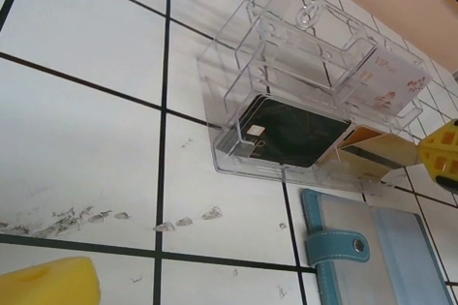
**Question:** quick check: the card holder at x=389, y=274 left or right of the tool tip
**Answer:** The card holder is positioned to the gripper's right.

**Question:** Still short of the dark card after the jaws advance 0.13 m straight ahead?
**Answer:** Yes.

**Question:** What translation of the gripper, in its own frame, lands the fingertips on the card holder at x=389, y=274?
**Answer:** Move the gripper 0.084 m right, 0.159 m down and 0.153 m forward.

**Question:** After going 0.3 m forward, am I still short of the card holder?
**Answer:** No.

